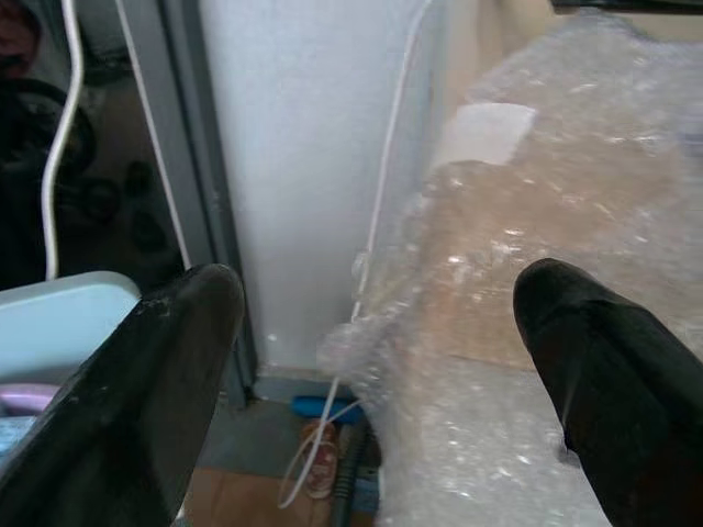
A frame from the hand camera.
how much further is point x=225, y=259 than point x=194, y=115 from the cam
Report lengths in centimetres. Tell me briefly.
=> By about 14.1 centimetres.
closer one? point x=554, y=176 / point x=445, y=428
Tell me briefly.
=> Looks like point x=554, y=176.
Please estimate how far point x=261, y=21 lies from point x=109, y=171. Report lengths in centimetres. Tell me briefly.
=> Looks like 42.7 centimetres.
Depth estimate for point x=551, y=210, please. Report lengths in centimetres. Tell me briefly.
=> Depth: 14.8 centimetres.
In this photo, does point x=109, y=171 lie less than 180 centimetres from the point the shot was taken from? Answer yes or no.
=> Yes.
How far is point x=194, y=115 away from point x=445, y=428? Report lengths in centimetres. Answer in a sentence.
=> I'd say 61.8 centimetres.
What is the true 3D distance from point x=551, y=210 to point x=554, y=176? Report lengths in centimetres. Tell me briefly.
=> Just about 1.4 centimetres.
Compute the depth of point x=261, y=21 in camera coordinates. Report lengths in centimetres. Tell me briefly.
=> Estimated at 61.7 centimetres.
